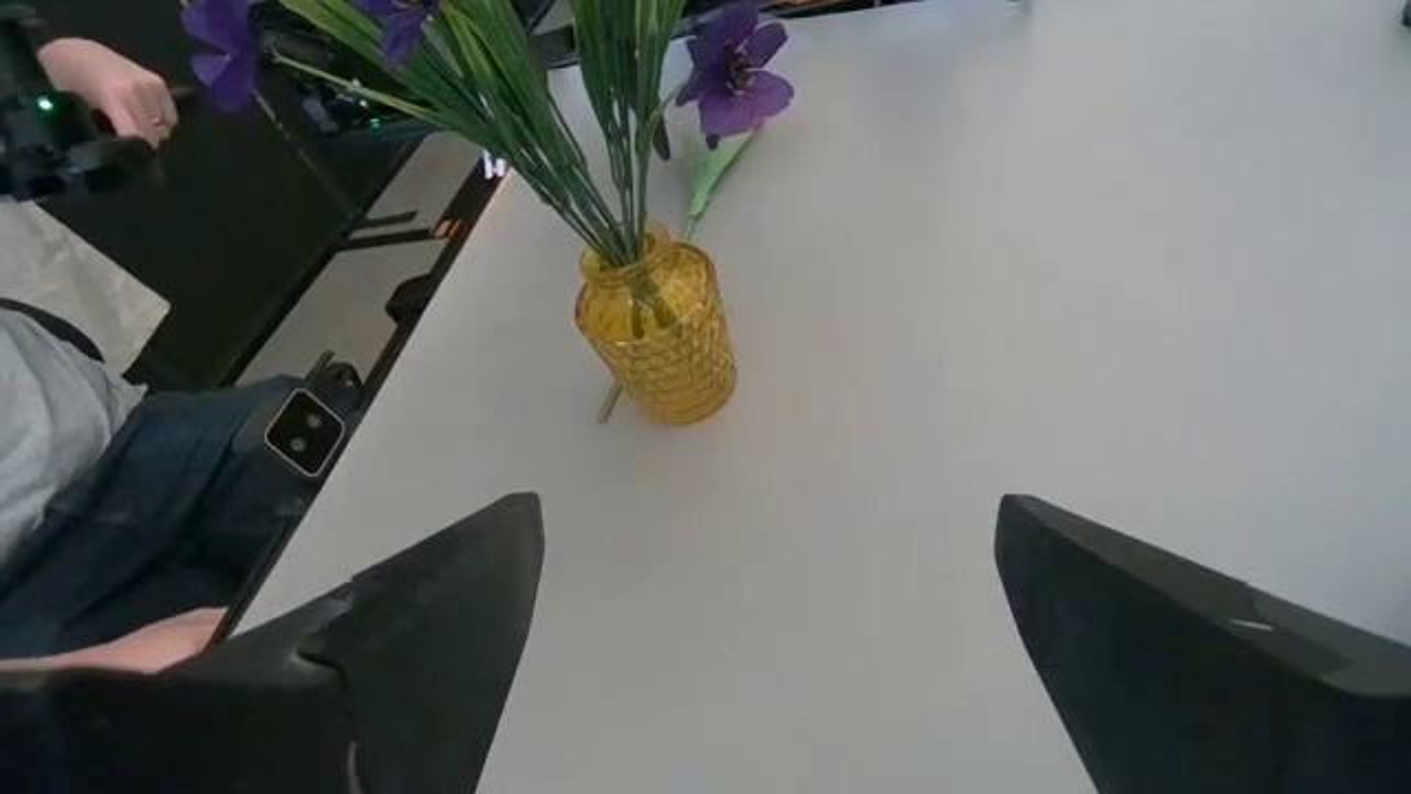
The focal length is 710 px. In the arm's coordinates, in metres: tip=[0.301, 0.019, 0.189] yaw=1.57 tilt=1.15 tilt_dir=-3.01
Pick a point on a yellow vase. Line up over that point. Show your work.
Yellow vase: at (649, 312)
Spot straight below the gripper: below the image
Offset right in the image ≈ -0.072 m
Offset up in the image ≈ 0.202 m
Image right, in the arm's axes = (cos(yaw), sin(yaw)) = (cos(1.57), sin(1.57)) = (0.001, 1.000)
Image up, in the arm's axes = (-sin(yaw), cos(yaw)) = (-1.000, 0.001)
Move = offset right · image right + offset up · image up = -0.072 · (0.001, 1.000) + 0.202 · (-1.000, 0.001) = (-0.202, -0.072) m
Goal = tip + move = (0.301, 0.019) + (-0.202, -0.072) = (0.099, -0.053) m
Distance to move = √((-0.202)² + (-0.072)²) = 0.214 m
Lined up to begin with (within 0.02 m)? 0.214 ≥ 0.02, so no
